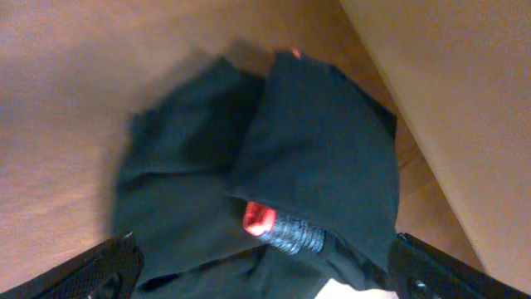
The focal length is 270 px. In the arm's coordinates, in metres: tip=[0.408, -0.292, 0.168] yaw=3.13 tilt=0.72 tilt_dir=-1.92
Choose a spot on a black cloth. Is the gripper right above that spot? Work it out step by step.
Black cloth: at (277, 141)
Going straight down, the gripper lands at: (220, 229)
Error right in the image ≈ 0.034 m
Error up in the image ≈ 0.063 m
Image right, in the arm's axes = (cos(yaw), sin(yaw)) = (cos(3.13), sin(3.13)) = (-1.000, 0.012)
Image up, in the arm's axes = (-sin(yaw), cos(yaw)) = (-0.012, -1.000)
Move = error right * image right + error up * image up = 0.034 * (-1.000, 0.012) + 0.063 * (-0.012, -1.000) = (-0.035, -0.063) m
Target = tip + move = (0.408, -0.292) + (-0.035, -0.063) = (0.373, -0.355) m
Length of the move = sqrt((-0.035)^2 + (-0.063)^2) = 0.072 m
Lined up (within 0.02 m)? 0.072 >= 0.02, so no
